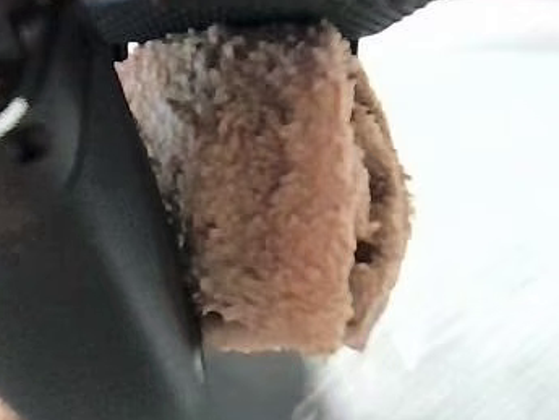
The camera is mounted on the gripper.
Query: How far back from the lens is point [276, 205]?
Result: 8.2 centimeters.
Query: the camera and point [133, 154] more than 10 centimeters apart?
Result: Nope.
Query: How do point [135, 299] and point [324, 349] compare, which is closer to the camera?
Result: Point [135, 299].
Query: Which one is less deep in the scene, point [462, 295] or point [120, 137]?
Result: Point [120, 137].
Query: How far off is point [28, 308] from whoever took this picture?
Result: 6.5 centimeters.
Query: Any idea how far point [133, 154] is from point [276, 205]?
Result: 2.5 centimeters.
